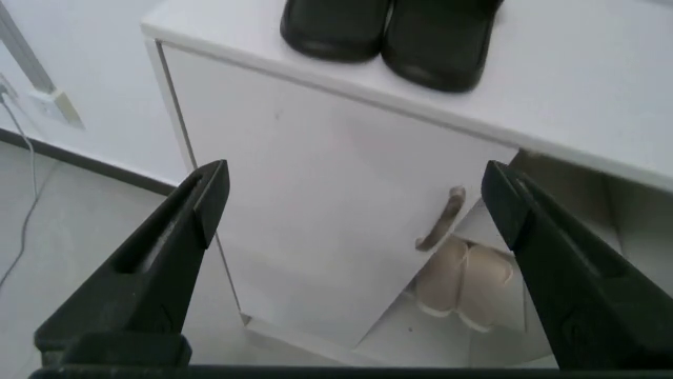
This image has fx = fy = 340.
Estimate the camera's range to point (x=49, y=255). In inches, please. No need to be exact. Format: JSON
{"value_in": 34}
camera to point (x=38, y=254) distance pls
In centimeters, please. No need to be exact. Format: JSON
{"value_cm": 88}
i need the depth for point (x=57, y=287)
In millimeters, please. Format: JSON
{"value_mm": 835}
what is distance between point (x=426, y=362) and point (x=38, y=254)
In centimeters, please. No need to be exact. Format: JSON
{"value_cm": 98}
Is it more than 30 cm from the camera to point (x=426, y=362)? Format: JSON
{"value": true}
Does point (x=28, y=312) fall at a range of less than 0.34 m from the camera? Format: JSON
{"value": false}
